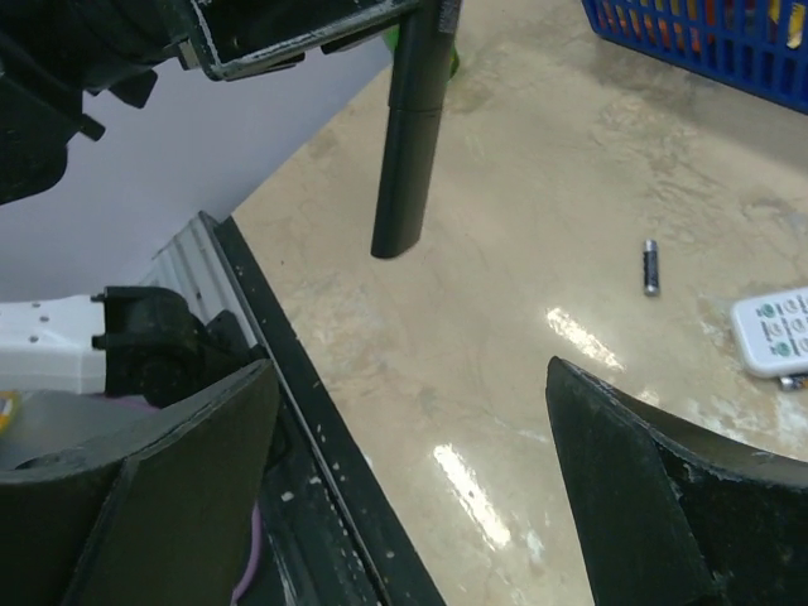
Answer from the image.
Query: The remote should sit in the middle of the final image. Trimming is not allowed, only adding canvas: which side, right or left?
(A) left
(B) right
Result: (B) right
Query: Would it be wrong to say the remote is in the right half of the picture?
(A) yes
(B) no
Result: (B) no
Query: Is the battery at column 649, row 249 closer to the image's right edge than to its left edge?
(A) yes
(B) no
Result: (A) yes
